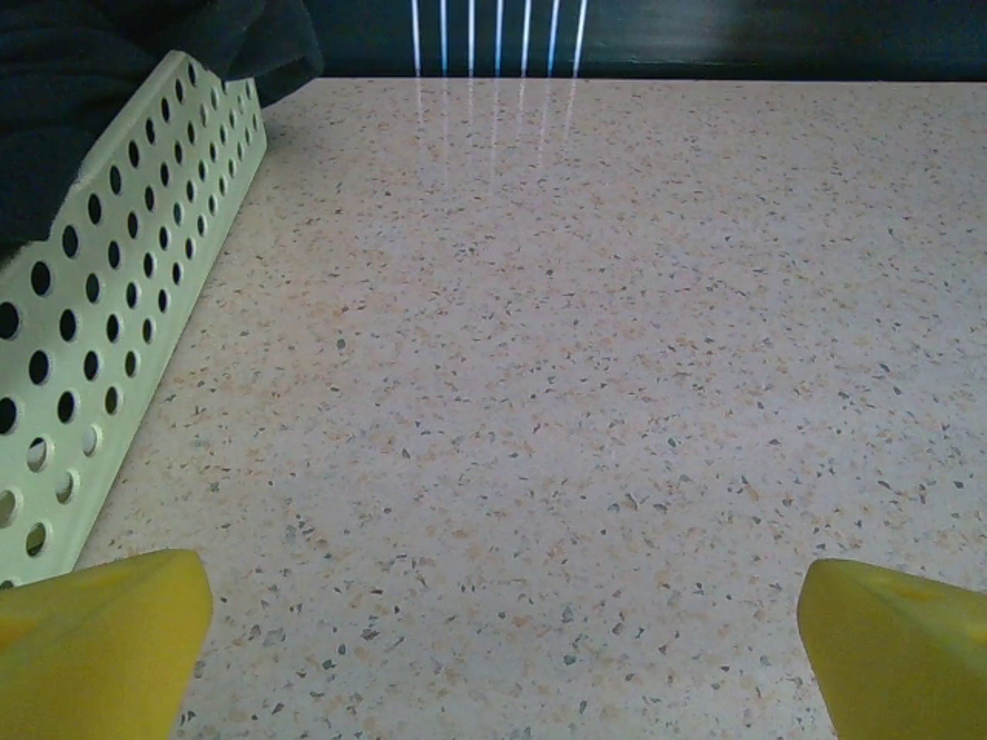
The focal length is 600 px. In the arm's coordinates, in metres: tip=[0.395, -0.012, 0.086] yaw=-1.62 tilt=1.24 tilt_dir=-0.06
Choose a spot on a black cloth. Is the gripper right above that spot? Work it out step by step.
Black cloth: at (77, 57)
Spot straight below the gripper: (485, 718)
Error right in the image ≈ -0.118 m
Error up in the image ≈ 0.129 m
Image right, in the arm's axes = (cos(yaw), sin(yaw)) = (cos(-1.62), sin(-1.62)) = (-0.049, -0.999)
Image up, in the arm's axes = (-sin(yaw), cos(yaw)) = (0.999, -0.049)
Move = error right * image right + error up * image up = -0.118 * (-0.049, -0.999) + 0.129 * (0.999, -0.049) = (0.135, 0.112) m
New position = tip + move = (0.395, -0.012) + (0.135, 0.112) = (0.530, 0.100) m
Distance to move = sqrt(0.135^2 + 0.112^2) = 0.175 m
Lined up (within 0.02 m)? 0.175 >= 0.02, so no
